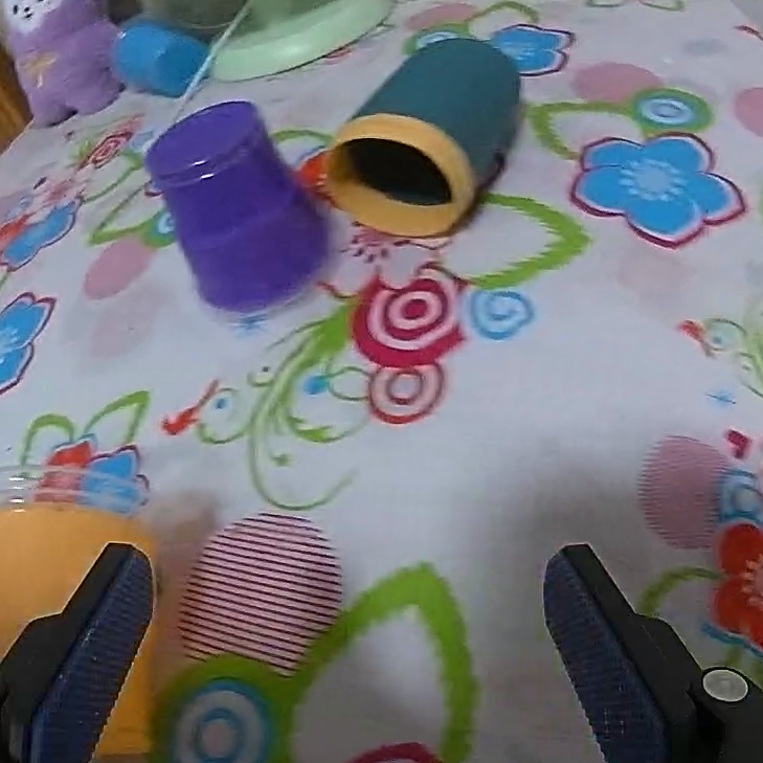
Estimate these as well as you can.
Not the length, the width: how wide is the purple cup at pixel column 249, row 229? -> Just about 0.056 meters.
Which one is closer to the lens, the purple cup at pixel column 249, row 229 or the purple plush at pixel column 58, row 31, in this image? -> The purple cup, by the look of it.
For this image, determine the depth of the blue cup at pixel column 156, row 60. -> I'd say 0.479 meters.
